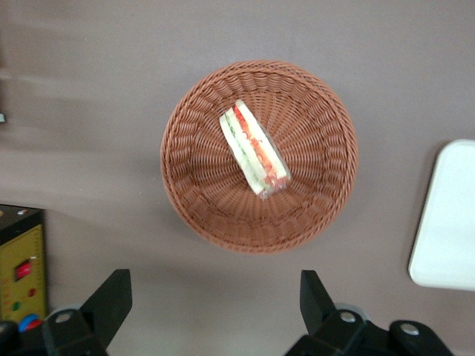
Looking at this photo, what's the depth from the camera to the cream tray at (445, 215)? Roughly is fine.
0.50 metres

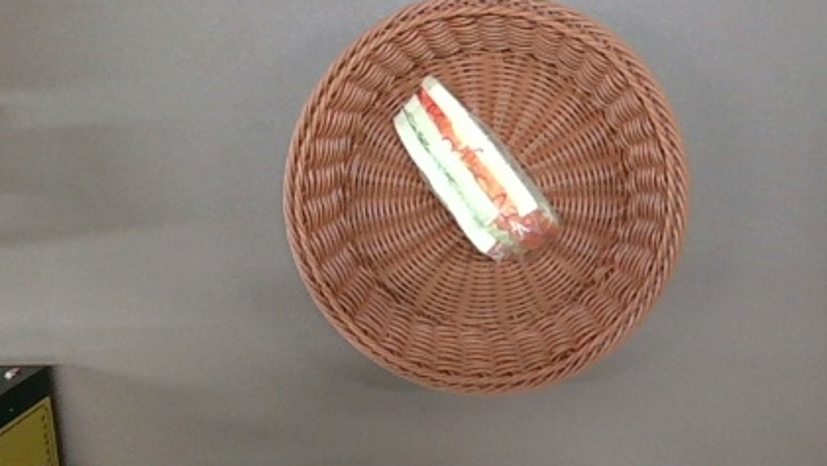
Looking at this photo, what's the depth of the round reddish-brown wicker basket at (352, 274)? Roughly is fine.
0.59 metres

